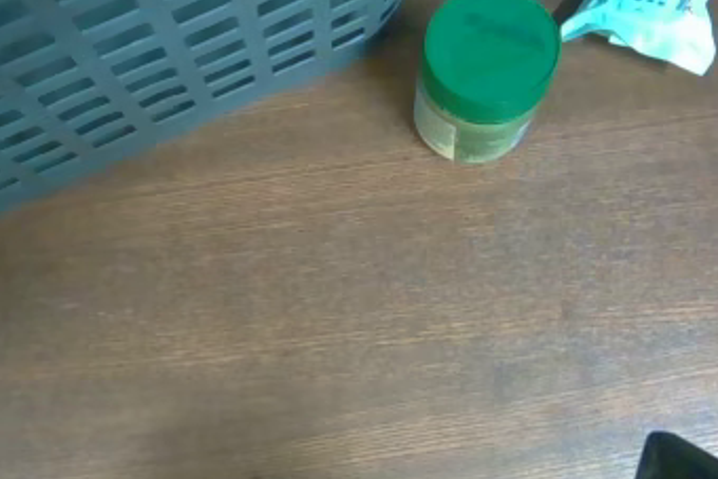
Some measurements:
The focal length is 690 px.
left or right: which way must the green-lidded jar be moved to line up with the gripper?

left

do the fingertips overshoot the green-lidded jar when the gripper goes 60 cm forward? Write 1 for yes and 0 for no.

1

